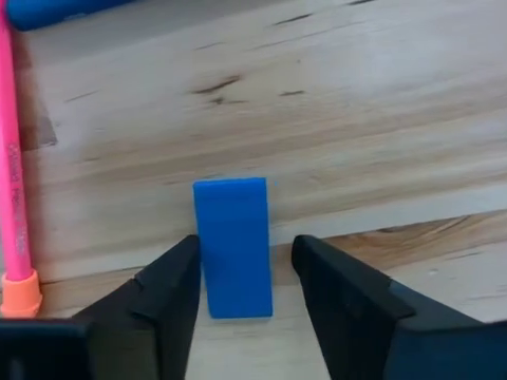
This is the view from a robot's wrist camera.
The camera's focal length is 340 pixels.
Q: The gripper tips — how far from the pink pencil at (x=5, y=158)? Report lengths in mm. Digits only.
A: 78
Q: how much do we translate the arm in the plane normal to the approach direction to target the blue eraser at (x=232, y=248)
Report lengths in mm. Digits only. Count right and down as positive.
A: (-8, -8)
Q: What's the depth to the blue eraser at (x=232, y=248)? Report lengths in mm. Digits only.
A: 95
